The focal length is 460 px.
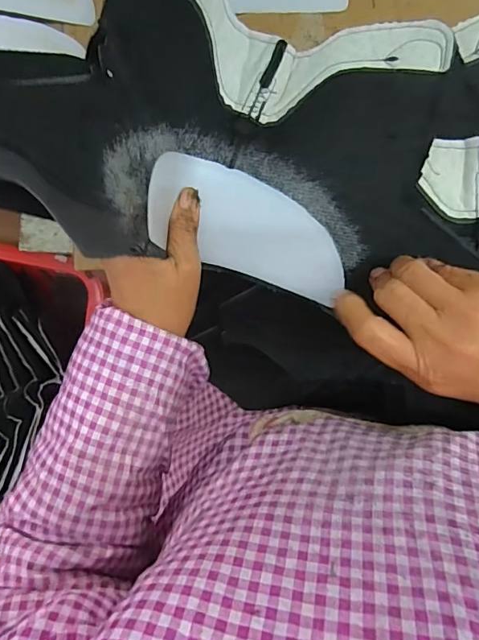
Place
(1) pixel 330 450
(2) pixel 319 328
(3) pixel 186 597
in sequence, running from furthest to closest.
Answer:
(2) pixel 319 328 → (1) pixel 330 450 → (3) pixel 186 597

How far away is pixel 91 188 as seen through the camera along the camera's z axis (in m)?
0.226

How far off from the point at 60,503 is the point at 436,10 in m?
0.487

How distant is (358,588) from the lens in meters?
0.209

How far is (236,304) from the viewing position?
0.392 m

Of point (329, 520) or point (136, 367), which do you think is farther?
point (136, 367)

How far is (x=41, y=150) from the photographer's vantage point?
19.5 cm

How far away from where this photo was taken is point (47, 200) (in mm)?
199

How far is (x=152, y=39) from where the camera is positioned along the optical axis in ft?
0.841

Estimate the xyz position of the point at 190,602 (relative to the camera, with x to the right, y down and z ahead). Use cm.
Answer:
(-2.2, 11.3, 20.9)

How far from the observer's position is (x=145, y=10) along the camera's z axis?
24.4 centimetres

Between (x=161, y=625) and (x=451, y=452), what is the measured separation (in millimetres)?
168

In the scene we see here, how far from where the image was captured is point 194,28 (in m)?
0.276

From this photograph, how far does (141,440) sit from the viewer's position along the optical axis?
317mm

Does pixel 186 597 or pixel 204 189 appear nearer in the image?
pixel 186 597

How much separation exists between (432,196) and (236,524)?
0.243 m

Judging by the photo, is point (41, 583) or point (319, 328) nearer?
point (41, 583)

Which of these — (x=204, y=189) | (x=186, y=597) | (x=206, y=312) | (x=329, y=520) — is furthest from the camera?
(x=206, y=312)

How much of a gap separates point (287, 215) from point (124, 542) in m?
0.247

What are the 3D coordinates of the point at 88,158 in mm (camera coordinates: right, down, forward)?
(-78, -83, 223)

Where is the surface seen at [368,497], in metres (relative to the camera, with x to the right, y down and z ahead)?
(0.062, 0.084, 0.250)

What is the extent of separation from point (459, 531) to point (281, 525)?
3.05 inches

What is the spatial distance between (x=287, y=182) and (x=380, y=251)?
0.083 metres
